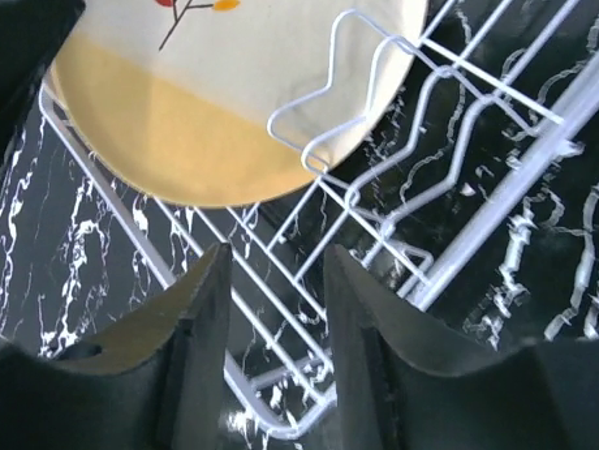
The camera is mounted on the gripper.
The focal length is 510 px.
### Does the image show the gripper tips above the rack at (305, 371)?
Yes

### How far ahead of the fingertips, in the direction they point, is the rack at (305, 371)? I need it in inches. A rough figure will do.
2 in

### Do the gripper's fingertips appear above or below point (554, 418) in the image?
Above

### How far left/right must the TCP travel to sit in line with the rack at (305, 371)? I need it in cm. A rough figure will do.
Right by 2 cm

